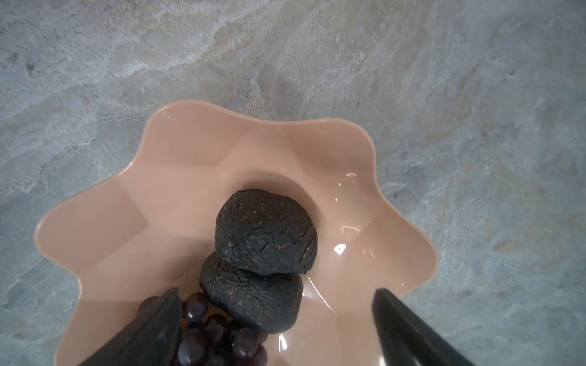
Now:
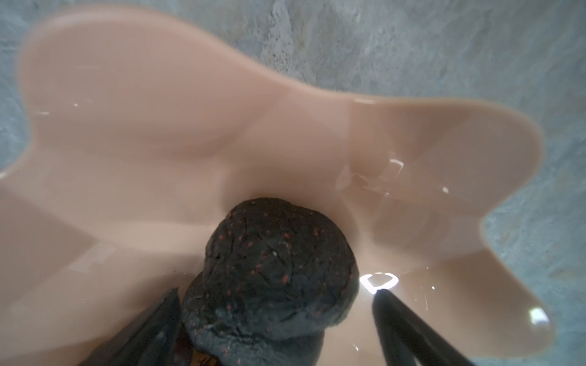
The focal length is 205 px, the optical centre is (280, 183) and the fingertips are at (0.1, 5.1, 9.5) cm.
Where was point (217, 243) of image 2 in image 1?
[222, 212]
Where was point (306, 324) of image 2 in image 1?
[277, 256]
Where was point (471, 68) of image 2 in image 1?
[375, 101]
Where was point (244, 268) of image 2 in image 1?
[237, 219]
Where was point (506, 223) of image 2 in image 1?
[438, 204]
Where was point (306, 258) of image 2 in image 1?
[273, 214]
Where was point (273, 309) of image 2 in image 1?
[254, 239]
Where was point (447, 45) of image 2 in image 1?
[356, 90]
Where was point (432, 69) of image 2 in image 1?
[350, 104]
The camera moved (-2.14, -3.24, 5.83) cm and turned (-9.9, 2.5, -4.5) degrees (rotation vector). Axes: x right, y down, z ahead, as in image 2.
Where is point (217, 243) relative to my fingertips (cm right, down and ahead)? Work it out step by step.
In image 1: (222, 212)
Lens distortion: small
Corrected for the turn = (222, 212) rotated by (9.9, -2.5, 4.5) degrees = (212, 172)
Disparity in y = 172 - 243 = -71 px
Pixels from centre = 172 - 183 = -11 px
Depth = (focal length · move down - pixels from centre · move ahead) / disparity = (205 · (-3.24) - (-11) · 5.83) / (-71) = (-664.2 - (-64.13)) / (-71) = -600.07 / (-71) = 8.5 cm
Right of the camera ≈ -2.6 cm
Down from the camera ≈ 2.3 cm
Offset = (right, down, depth) - fingertips = (-2.6, 2.3, 8.5) - (0.1, 5.1, 9.5) = (-2.7, -2.8, -1.0) cm
Would closing now pinch that exact spot? no
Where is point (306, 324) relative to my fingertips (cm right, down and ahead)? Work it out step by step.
In image 1: (277, 256)
Lens distortion: small
Corrected for the turn = (277, 256) rotated by (9.9, -2.5, 4.5) degrees = (264, 217)
Disparity in y = 217 - 324 = -107 px
Pixels from centre = 217 - 183 = 34 px
Depth = (focal length · move down - pixels from centre · move ahead) / disparity = (205 · (-3.24) - 34 · 5.83) / (-107) = (-664.2 - 198.22) / (-107) = -862.42 / (-107) = 8.1 cm
Right of the camera ≈ 1.0 cm
Down from the camera ≈ 5.2 cm
Offset = (right, down, depth) - fingertips = (1.0, 5.2, 8.1) - (0.1, 5.1, 9.5) = (0.9, 0.1, -1.4) cm
Would closing now pinch that exact spot? yes
